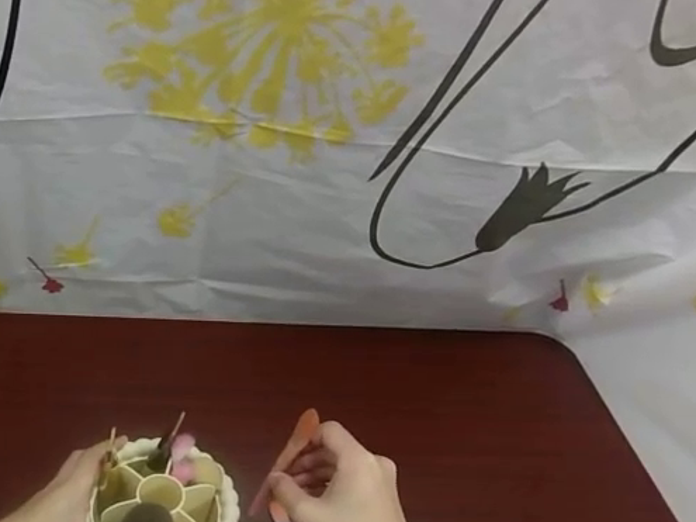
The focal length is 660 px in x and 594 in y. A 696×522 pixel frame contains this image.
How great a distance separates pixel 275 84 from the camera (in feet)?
1.86

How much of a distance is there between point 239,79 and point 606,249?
42.5cm

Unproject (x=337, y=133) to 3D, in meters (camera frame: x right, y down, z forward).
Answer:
(-0.012, -0.122, 0.596)

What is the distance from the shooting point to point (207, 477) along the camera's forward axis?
0.48 meters

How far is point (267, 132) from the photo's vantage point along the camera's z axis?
1.952ft

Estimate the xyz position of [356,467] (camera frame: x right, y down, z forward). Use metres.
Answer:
(0.005, 0.142, 0.414)

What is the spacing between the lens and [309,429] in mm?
443

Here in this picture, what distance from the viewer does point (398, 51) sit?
549mm

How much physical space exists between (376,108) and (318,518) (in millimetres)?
364

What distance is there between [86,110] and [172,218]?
149mm

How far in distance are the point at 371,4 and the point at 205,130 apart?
17.3 cm

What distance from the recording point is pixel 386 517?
0.41 metres

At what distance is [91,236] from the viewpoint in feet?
2.11

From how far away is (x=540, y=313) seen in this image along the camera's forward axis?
33.81 inches

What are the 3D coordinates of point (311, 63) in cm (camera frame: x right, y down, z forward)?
(-3.2, -17.4, 54.8)

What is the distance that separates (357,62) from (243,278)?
0.28 m

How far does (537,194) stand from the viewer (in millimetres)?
658
